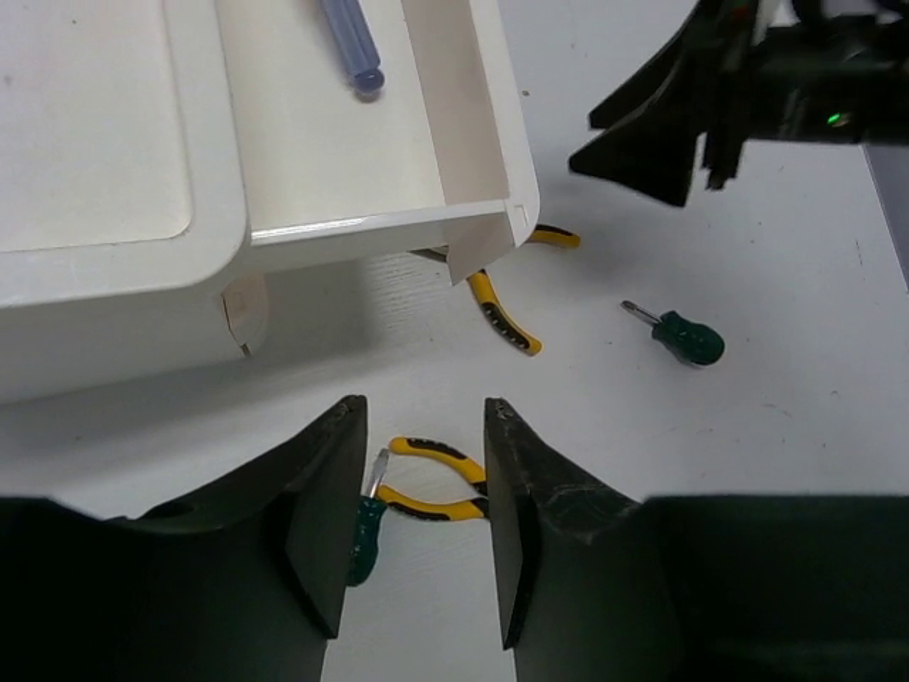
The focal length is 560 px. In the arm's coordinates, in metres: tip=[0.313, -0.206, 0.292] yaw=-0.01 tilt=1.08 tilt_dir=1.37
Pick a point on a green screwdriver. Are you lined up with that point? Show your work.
Green screwdriver: at (692, 341)
Going straight down, the gripper lands at: (317, 425)
Offset right in the picture ~ 0.311 m
Offset up in the picture ~ 0.073 m
Picture right, in the arm's axes = (cos(yaw), sin(yaw)) = (cos(-0.01), sin(-0.01)) = (1.000, -0.010)
Picture up, in the arm's axes = (-sin(yaw), cos(yaw)) = (0.010, 1.000)
Move = offset right * picture right + offset up * picture up = 0.311 * (1.000, -0.010) + 0.073 * (0.010, 1.000) = (0.312, 0.070) m
New position = tip + move = (0.313, -0.206) + (0.312, 0.070) = (0.625, -0.136) m
Distance to move = sqrt(0.312**2 + 0.070**2) = 0.320 m
Lined up (within 0.02 m)? 0.320 >= 0.02, so no
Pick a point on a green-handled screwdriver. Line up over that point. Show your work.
Green-handled screwdriver: at (371, 510)
Going straight down, the gripper lands at: (317, 425)
Offset right in the picture ~ 0.037 m
Offset up in the picture ~ -0.060 m
Picture right, in the arm's axes = (cos(yaw), sin(yaw)) = (cos(-0.01), sin(-0.01)) = (1.000, -0.010)
Picture up, in the arm's axes = (-sin(yaw), cos(yaw)) = (0.010, 1.000)
Move = offset right * picture right + offset up * picture up = 0.037 * (1.000, -0.010) + (-0.060) * (0.010, 1.000) = (0.036, -0.060) m
New position = tip + move = (0.313, -0.206) + (0.036, -0.060) = (0.349, -0.266) m
Distance to move = sqrt(0.036**2 + (-0.060)**2) = 0.070 m
Lined up already (within 0.02 m)? 0.070 >= 0.02, so no
